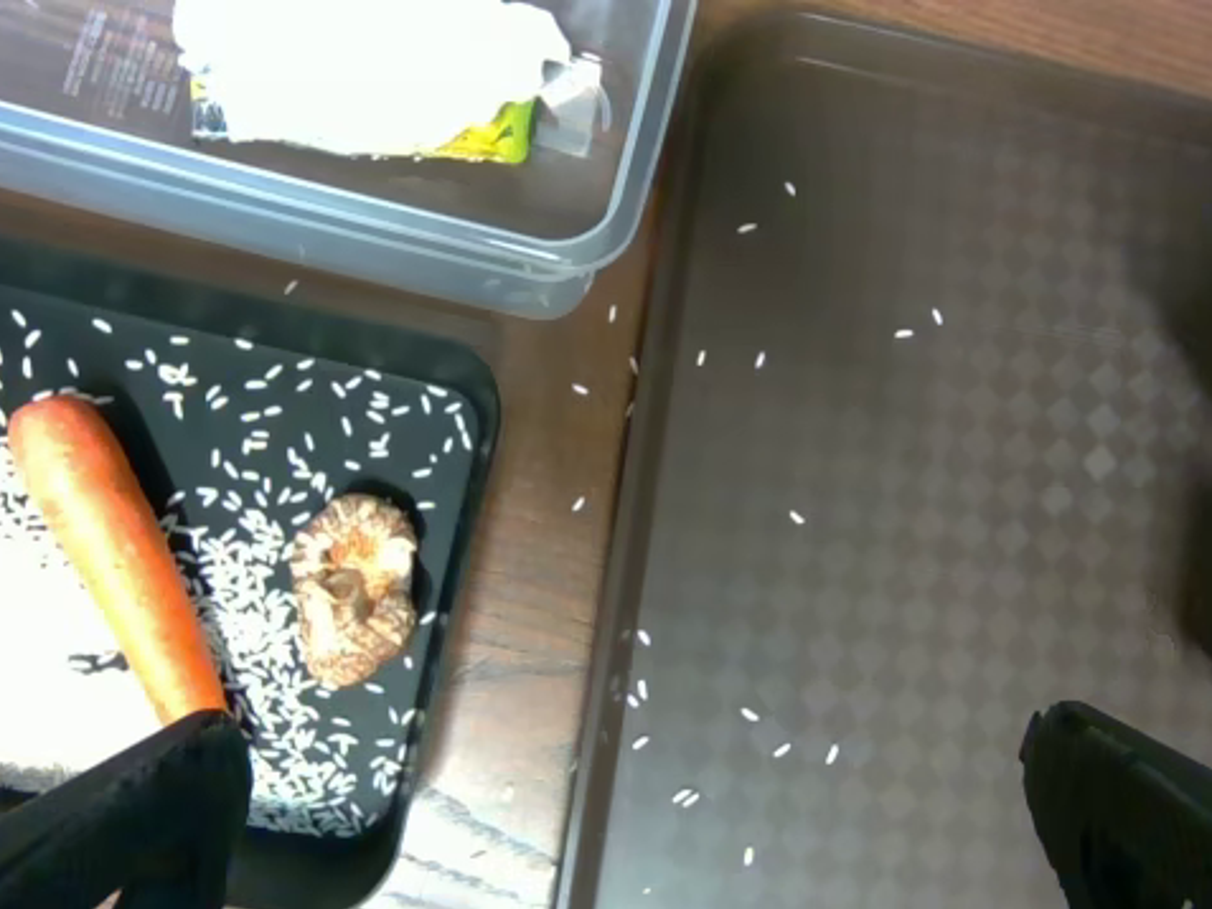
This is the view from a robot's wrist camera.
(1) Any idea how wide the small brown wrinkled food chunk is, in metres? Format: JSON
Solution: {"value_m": 0.036}
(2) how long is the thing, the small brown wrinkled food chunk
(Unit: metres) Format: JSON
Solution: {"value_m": 0.062}
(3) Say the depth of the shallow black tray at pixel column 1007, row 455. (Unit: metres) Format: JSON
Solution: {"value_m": 0.331}
